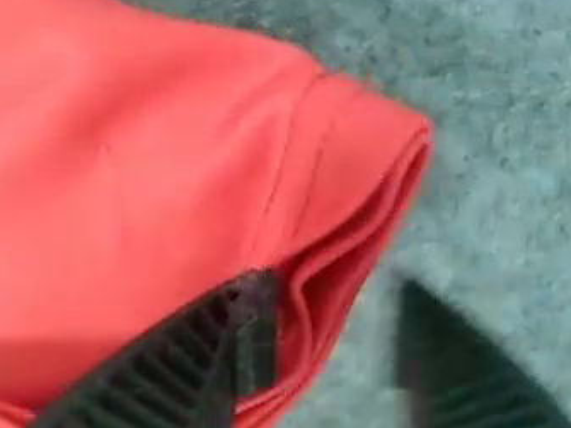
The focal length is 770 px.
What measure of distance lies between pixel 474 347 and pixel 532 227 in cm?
6.1

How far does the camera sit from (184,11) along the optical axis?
0.484ft

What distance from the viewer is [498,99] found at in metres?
0.153

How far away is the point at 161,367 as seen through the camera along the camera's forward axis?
0.350ft

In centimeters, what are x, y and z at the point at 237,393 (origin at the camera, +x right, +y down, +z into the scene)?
(-0.7, 2.7, 12.0)

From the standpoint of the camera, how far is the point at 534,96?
15.3cm

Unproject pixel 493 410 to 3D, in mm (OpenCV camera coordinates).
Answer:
(26, 25, 98)

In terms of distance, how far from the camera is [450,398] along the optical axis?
0.100 meters

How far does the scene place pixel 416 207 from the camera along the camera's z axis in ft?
0.536

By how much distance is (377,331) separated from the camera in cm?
17.6

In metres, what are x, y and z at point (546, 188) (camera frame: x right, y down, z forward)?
(0.056, -0.005, 0.162)

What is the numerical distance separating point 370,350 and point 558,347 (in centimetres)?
4.4

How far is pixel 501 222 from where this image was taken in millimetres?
165

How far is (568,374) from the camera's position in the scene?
0.594ft

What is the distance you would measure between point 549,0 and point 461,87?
0.93 inches
